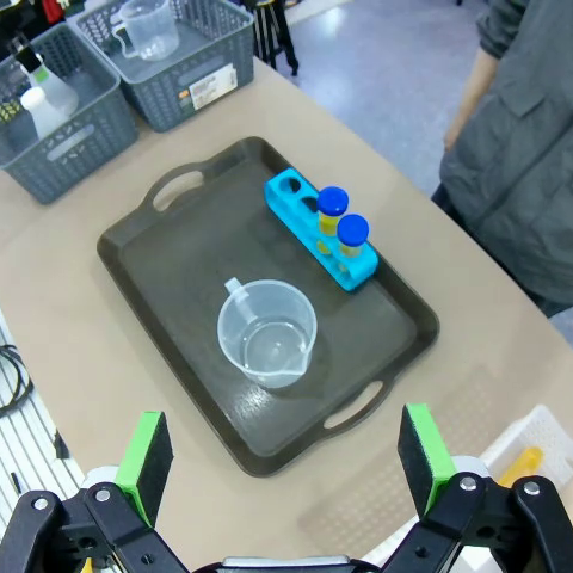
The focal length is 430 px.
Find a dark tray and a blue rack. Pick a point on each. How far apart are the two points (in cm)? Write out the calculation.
Dark tray: at (171, 259), depth ~ 57.3 cm
Blue rack: at (290, 196), depth ~ 52.5 cm
Gap in the image plane ~ 17.6 cm
Depth gap = 57.3 - 52.5 = 4.8 cm
Distance = sqrt(gap in the image plane**2 + depth gap**2) = sqrt(17.6**2 + 4.8**2) = 18.2 cm
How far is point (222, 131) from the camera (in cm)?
65.4
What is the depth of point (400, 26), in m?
2.05
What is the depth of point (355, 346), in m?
0.51
